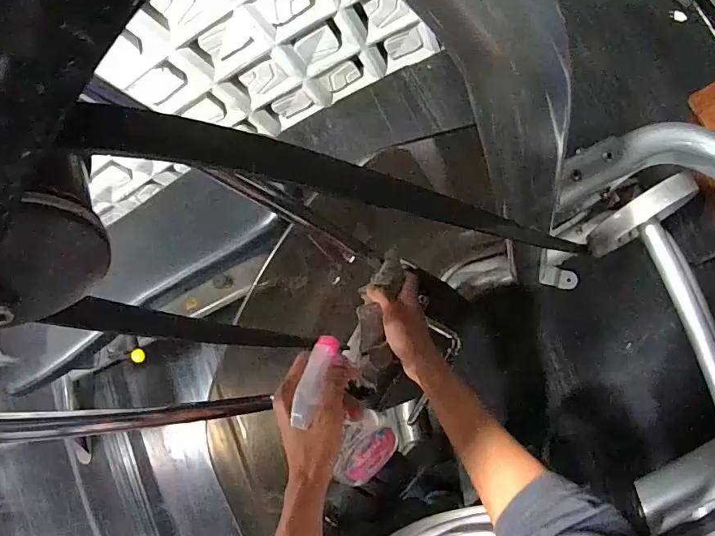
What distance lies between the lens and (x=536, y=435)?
1.266 metres

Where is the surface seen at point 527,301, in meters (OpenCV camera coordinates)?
(0.466, 0.092, 1.310)

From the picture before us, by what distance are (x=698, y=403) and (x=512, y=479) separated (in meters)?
1.024

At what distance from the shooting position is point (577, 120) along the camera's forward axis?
138.9cm

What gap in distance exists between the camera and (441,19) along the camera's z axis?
0.268 metres

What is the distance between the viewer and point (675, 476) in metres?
0.297

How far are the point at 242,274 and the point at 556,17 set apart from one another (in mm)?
1257

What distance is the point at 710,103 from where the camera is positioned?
2.952ft

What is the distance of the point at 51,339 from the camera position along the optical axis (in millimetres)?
1125

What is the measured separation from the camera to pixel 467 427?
46.7 cm

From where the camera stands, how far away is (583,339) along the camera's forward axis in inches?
48.68

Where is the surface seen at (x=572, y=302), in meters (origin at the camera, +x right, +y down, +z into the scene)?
(0.584, 0.094, 1.262)

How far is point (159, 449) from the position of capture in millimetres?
1594

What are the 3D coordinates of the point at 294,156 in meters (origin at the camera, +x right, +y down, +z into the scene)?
(-0.030, -0.052, 0.229)
